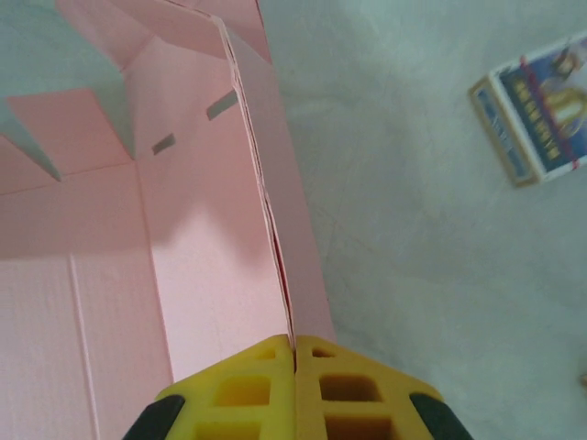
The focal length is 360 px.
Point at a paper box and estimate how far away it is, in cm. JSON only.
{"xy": [530, 101], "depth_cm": 17.2}
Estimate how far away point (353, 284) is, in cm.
18.2
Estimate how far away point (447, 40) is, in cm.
19.3
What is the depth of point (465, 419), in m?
0.177
